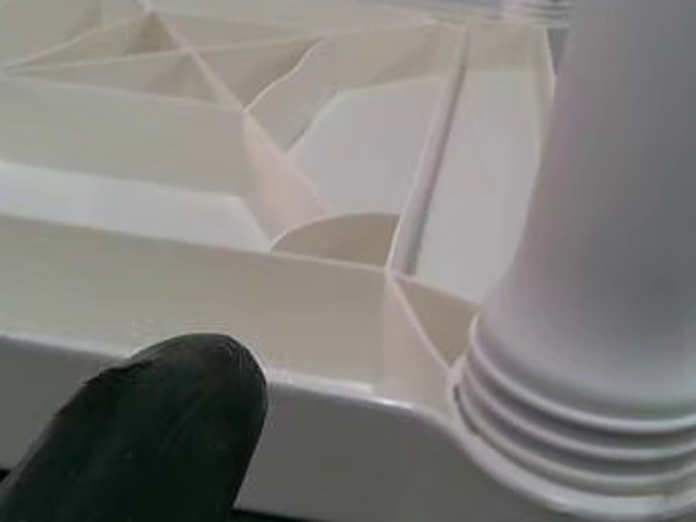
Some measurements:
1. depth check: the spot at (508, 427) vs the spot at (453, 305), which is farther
spot at (453, 305)
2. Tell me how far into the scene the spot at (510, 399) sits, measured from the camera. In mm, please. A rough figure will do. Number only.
130
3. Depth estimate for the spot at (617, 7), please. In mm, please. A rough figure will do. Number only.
105
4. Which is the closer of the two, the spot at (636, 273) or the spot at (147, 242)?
spot at (636, 273)
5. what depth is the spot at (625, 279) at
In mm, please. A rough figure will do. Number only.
115
